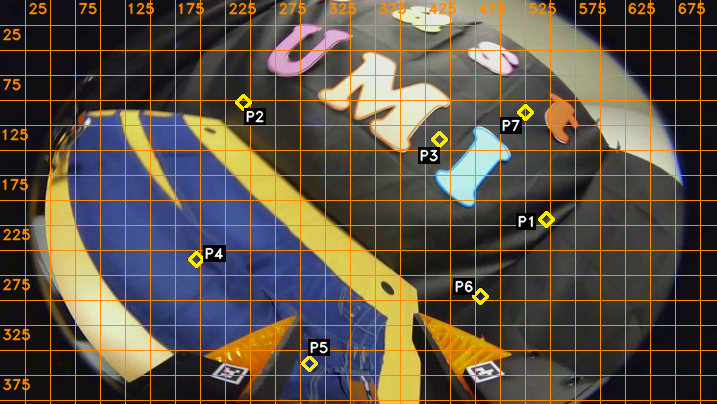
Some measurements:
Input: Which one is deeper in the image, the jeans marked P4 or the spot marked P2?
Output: The spot marked P2.
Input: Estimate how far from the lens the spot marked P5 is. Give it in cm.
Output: ~22.5 cm.
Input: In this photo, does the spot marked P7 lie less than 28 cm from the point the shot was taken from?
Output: Nope.
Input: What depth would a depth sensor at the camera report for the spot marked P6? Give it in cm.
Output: ~73.3 cm.
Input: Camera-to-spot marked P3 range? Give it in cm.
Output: ~57.3 cm.
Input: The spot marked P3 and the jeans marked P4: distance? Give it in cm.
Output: ~64.6 cm.
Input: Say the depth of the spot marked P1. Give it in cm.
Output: ~63.6 cm.
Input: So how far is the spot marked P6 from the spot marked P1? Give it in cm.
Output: ~46.5 cm.
